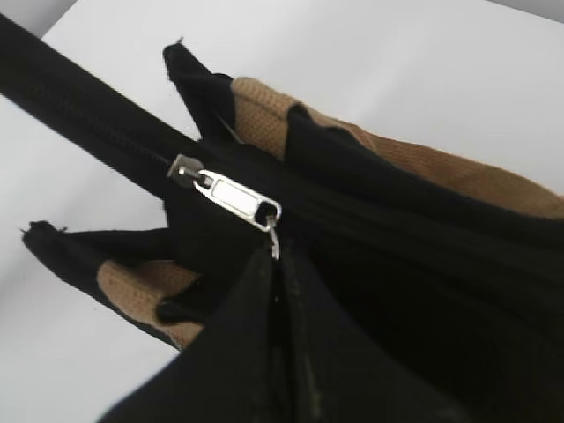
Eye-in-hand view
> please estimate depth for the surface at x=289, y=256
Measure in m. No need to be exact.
0.11
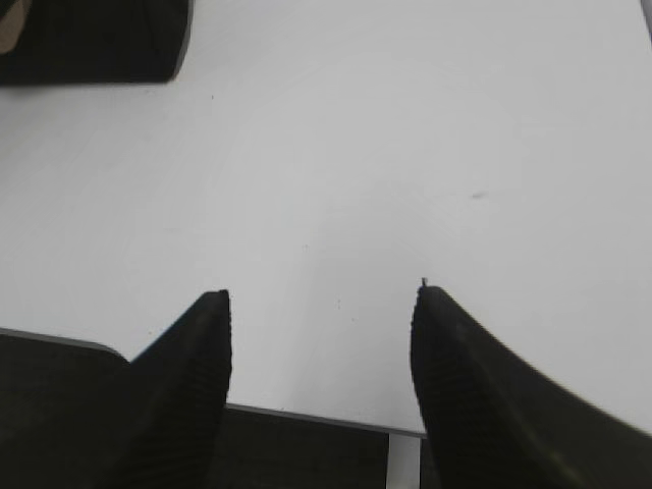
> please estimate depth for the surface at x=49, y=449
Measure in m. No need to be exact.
0.06
